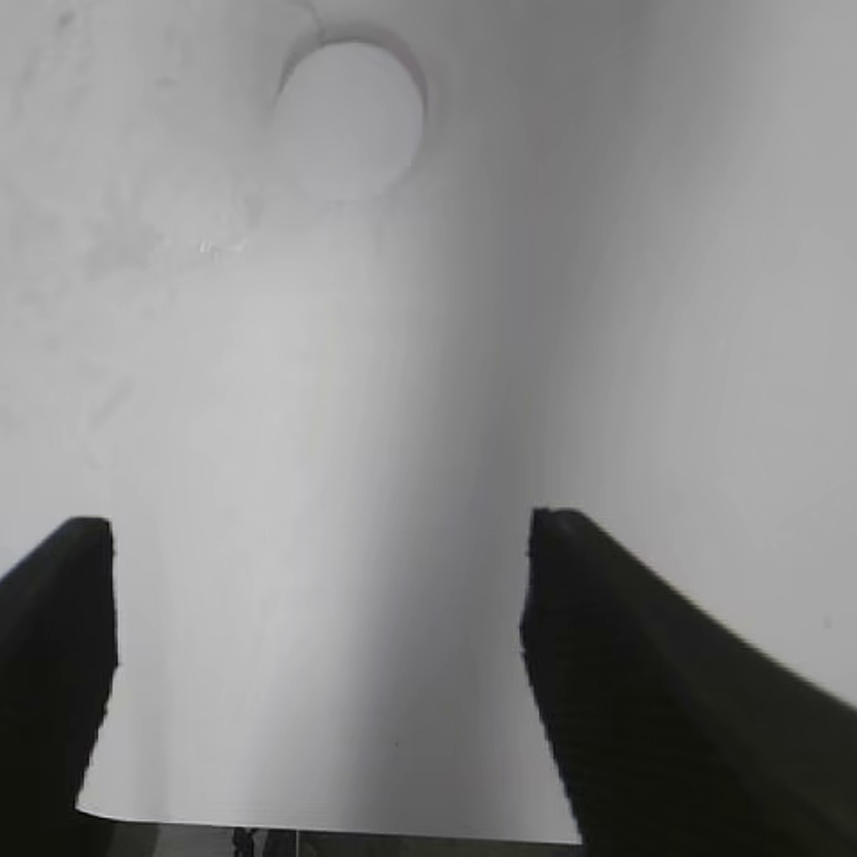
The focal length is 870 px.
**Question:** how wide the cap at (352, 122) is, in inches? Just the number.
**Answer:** 1.5

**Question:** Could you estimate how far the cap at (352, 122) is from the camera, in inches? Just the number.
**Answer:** 9.0

